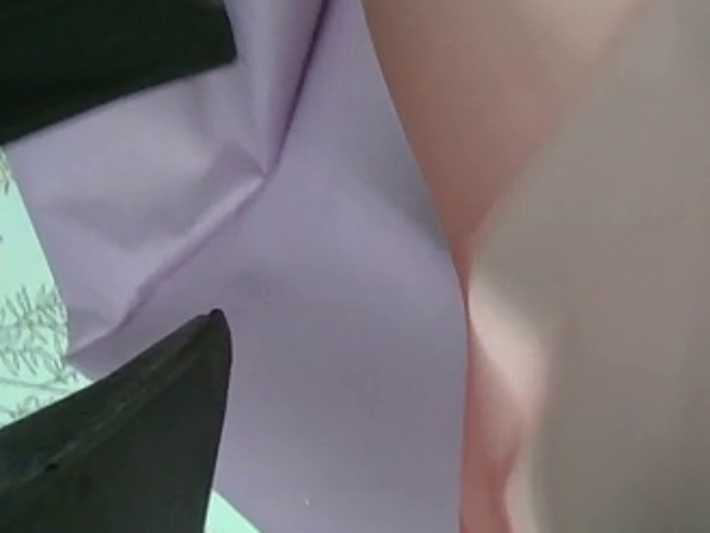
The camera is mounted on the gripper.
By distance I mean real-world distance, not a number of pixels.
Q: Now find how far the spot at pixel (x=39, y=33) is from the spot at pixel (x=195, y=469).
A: 9.4 cm
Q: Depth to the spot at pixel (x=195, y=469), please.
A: 13.0 cm
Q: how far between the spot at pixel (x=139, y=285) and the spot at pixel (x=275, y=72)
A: 8.2 cm
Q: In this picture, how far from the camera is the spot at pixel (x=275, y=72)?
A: 20.6 cm
